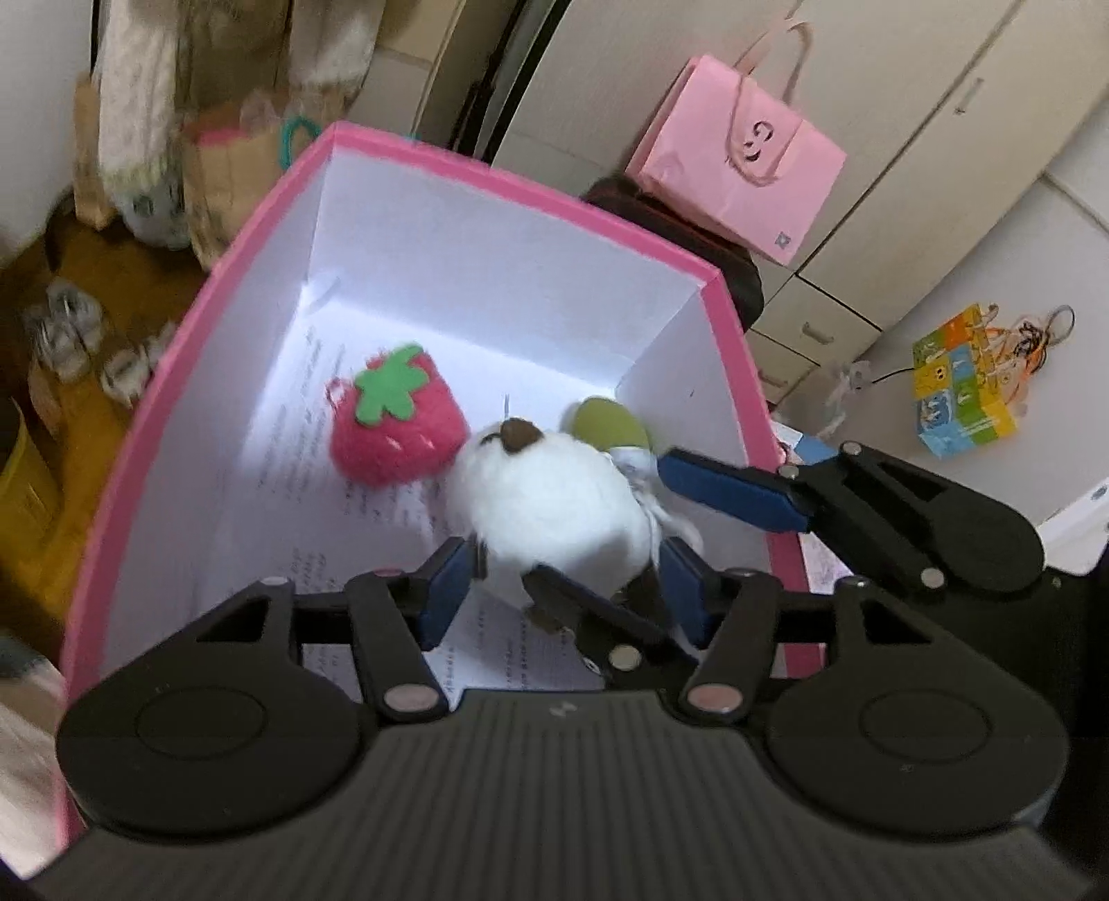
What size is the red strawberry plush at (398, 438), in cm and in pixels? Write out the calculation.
Physical size ≈ 5.2 cm
Edge pixels: (362, 371), (420, 478)
Size in the image = √((420 - 362)² + (478 - 371)²) = 122 px
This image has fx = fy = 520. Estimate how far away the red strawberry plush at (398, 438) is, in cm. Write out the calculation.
Depth = focal length · physical size / size in the image = 520 · 5.2 / 122 = 22.2 cm
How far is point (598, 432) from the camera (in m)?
0.26
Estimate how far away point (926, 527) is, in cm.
12.0
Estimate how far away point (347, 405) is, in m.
0.20
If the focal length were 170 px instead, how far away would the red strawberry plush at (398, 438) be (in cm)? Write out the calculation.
Depth = focal length · physical size / size in the image = 170 · 5.2 / 122 = 7.2 cm
